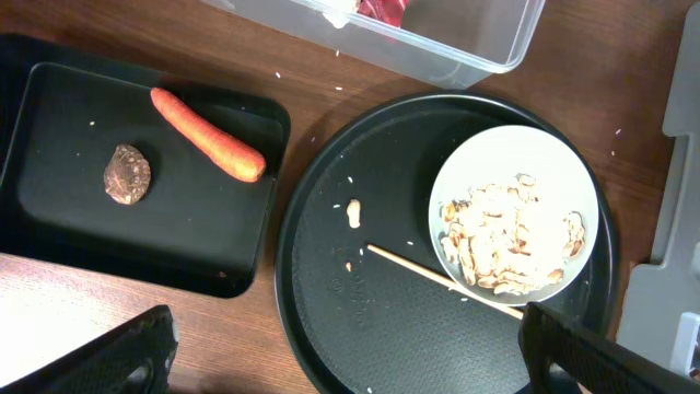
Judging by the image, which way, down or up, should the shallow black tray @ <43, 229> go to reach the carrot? Up
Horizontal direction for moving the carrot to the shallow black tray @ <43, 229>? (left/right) Left
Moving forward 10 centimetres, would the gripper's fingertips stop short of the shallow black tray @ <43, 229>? Yes
